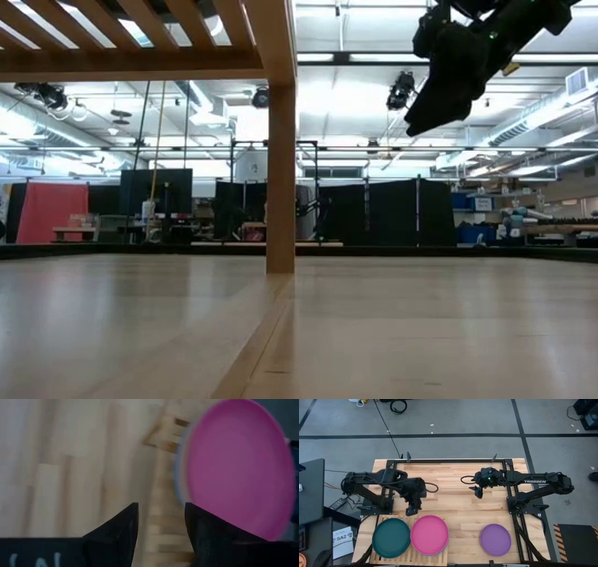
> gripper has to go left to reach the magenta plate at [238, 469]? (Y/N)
N
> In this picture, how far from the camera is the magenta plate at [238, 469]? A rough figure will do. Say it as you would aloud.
Two hundred one millimetres
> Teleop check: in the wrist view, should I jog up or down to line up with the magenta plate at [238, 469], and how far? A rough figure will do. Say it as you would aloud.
Up by six millimetres
